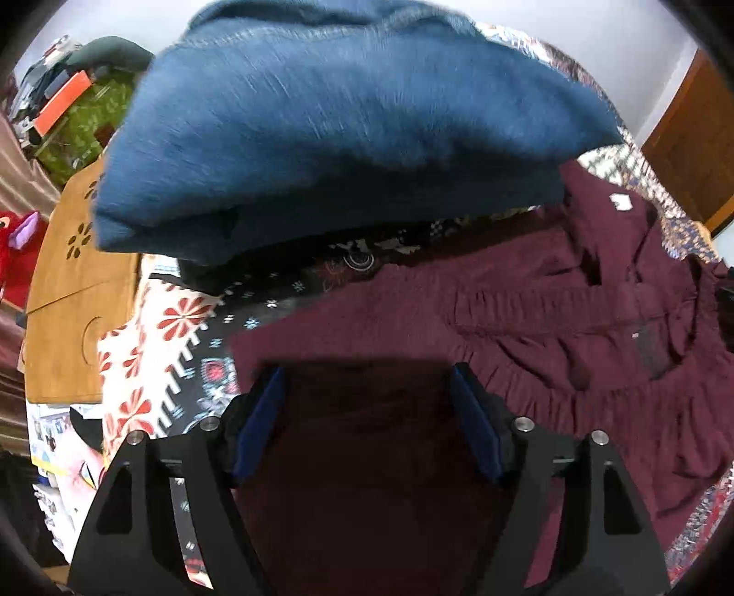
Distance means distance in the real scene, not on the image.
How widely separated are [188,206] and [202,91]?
0.040m

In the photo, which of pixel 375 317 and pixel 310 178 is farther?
pixel 375 317

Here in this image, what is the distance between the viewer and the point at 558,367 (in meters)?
0.114

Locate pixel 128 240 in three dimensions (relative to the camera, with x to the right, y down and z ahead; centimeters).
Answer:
(-8.0, -1.9, 6.8)

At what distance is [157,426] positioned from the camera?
107mm

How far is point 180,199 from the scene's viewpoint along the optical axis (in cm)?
6.5

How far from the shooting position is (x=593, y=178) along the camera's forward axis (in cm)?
13.4

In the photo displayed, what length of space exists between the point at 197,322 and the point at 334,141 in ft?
0.432

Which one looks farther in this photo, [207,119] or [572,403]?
[572,403]

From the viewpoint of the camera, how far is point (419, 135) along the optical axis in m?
0.075

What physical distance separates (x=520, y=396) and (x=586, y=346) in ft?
0.182

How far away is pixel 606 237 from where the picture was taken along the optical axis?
0.132 metres

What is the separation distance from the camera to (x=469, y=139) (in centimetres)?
7.7

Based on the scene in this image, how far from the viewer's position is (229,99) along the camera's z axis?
0.062 meters

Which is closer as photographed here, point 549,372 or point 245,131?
point 245,131

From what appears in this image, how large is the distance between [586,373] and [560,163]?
10.5 cm

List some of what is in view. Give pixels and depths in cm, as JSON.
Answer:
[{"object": "folded blue jeans", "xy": [344, 128], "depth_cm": 7.0}, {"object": "maroon garment", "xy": [528, 331], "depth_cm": 12.6}]

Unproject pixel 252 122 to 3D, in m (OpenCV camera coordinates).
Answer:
(-0.032, -0.049, 0.064)
